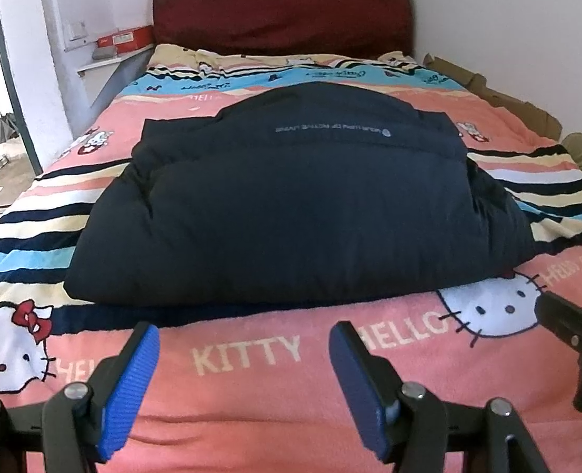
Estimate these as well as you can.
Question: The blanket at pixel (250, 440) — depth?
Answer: 202 millimeters

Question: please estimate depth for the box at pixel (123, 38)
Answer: 1205 millimeters

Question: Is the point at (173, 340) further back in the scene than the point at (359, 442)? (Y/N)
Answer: Y

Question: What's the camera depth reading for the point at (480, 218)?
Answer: 291 millimeters

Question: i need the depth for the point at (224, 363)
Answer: 250 millimeters

